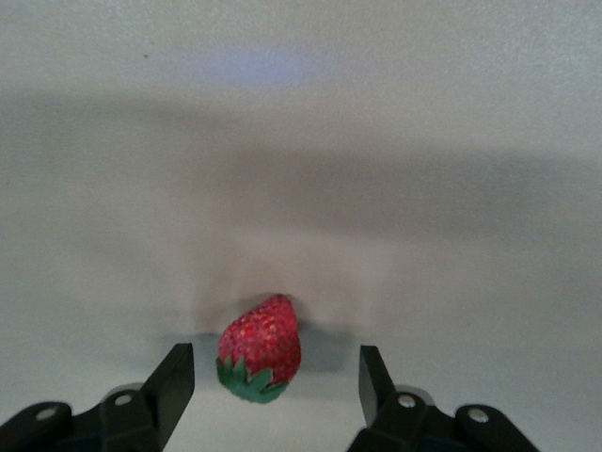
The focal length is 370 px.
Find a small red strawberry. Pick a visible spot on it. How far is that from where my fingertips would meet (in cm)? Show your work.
Where the fingertips would meet: pixel (279, 360), depth ≈ 16.4 cm
Small red strawberry: pixel (258, 362), depth ≈ 13.1 cm
Ahead = object depth - fingertip depth = 13.1 - 16.4 = -3.3 cm
Right of the fingertips ≈ -0.6 cm
Down from the fingertips ≈ -1.1 cm
Distance = √(ahead² + right² + down²) = √((-3.3)² + (-0.6)² + (-1.1)²) = 3.5 cm
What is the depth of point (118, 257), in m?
0.14
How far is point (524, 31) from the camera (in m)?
0.12
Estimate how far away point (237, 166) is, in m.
0.13
